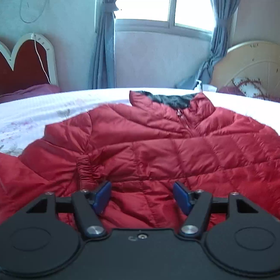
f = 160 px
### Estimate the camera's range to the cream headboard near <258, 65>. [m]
It's 1.129 metres away.

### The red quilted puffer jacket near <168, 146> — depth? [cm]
Roughly 21.0 centimetres.

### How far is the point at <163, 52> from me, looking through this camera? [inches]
Around 44.5 inches.

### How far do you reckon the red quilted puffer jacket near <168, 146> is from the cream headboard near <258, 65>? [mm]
Somewhere around 1642 millimetres.

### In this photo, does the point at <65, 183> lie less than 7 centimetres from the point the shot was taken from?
no

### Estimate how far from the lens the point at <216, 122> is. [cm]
About 27.3 centimetres from the camera.

